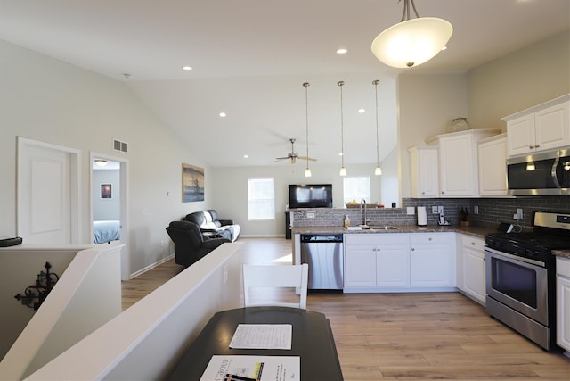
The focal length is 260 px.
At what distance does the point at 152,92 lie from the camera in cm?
468

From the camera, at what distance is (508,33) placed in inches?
114

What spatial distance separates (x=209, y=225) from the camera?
278 inches

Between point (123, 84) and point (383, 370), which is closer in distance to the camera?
point (383, 370)

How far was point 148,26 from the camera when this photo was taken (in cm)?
261

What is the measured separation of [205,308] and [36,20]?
3.03 meters

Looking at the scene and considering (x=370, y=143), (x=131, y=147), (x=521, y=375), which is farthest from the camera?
(x=370, y=143)

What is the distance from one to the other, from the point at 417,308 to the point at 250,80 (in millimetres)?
4160

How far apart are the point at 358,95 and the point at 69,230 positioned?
5071 mm

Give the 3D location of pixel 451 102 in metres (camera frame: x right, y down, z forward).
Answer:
(2.63, -1.39, 4.12)

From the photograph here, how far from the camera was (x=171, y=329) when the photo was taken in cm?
114

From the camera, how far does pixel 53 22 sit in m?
2.47

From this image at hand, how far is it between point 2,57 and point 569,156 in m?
5.49

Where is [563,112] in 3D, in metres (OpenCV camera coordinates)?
(2.54, -0.71, 2.38)

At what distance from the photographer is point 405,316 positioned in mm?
2963

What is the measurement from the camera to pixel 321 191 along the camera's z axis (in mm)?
8836

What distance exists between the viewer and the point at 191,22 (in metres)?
2.57

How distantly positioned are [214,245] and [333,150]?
463 centimetres

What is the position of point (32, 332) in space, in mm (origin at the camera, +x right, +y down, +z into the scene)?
(-1981, 1111, 2051)

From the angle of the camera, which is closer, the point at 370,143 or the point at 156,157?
the point at 156,157

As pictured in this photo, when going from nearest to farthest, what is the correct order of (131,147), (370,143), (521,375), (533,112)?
(521,375) < (533,112) < (131,147) < (370,143)

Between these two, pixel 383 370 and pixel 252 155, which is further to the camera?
pixel 252 155

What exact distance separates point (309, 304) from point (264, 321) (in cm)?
220
